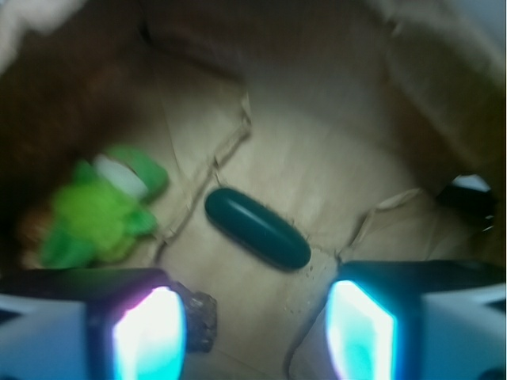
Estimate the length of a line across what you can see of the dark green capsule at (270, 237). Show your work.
Real size ≈ 7.1 cm
Opposite edges: (208, 195), (308, 263)
Size in the image = sqrt((308 - 208)^2 + (263 - 195)^2) = 121 px
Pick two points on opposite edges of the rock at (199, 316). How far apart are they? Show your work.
Real size ≈ 3.6 cm
Opposite edges: (192, 292), (209, 351)
Size in the image = sqrt((209 - 192)^2 + (351 - 292)^2) = 61 px
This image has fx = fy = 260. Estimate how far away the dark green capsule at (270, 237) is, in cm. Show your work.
Depth = focal length * real size / size in the image = 260 * 7.1 / 121 = 15.3 cm
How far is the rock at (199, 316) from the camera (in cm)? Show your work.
Depth = focal length * real size / size in the image = 260 * 3.6 / 61 = 15.3 cm
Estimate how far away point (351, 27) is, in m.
0.132
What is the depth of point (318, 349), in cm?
15.3
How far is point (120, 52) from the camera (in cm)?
16.6
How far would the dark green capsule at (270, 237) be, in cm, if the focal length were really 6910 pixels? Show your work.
Depth = focal length * real size / size in the image = 6910 * 7.1 / 121 = 405.5 cm
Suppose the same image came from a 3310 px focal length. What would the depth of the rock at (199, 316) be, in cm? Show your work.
Depth = focal length * real size / size in the image = 3310 * 3.6 / 61 = 195.3 cm
